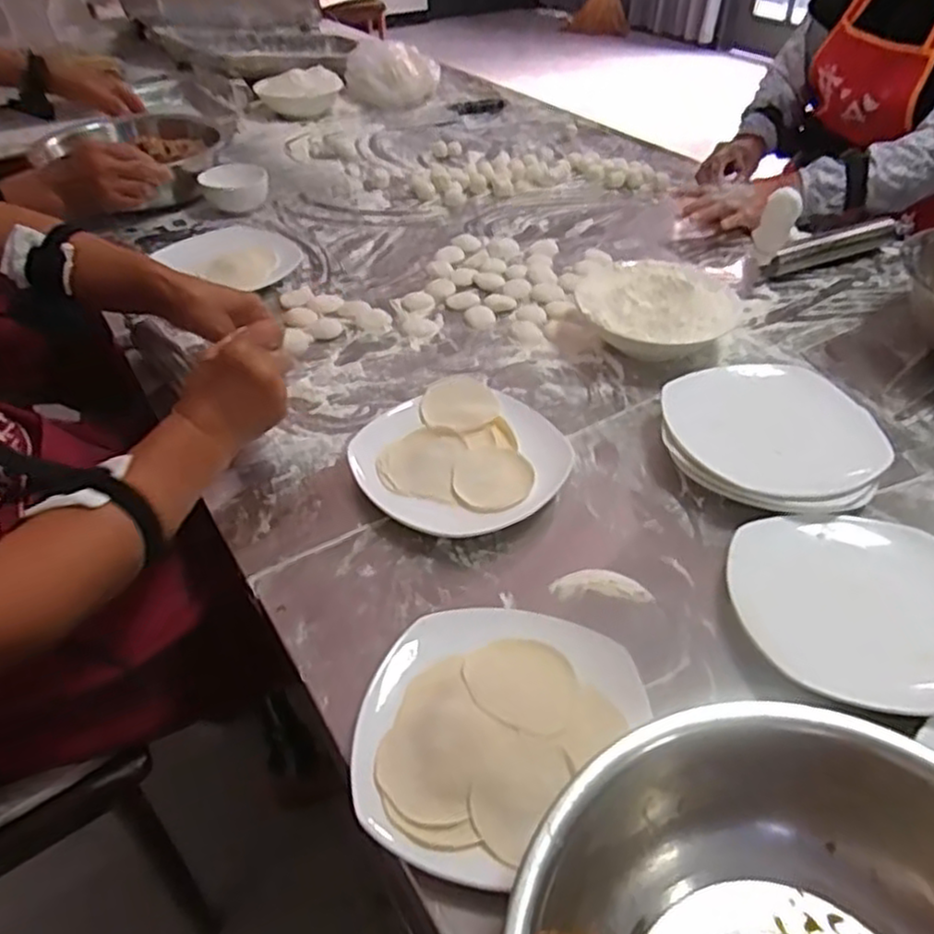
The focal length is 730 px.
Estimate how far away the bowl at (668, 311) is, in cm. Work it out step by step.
Edge pixels: (577, 306), (741, 307)
Physical span ≈ 18.2 cm
Span in pixels = √((741 - 577)² + (307 - 306)²) = 164 px
Distance from the camera = focal length × physical span / span in pixels = 730 × 18.2 / 164 = 81.0 cm
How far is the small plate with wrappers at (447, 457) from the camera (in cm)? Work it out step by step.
Edge pixels: (381, 511), (544, 417)
Physical span ≈ 17.2 cm
Span in pixels = √((544 - 381)² + (511 - 417)²) = 188 px
Distance from the camera = focal length × physical span / span in pixels = 730 × 17.2 / 188 = 66.8 cm
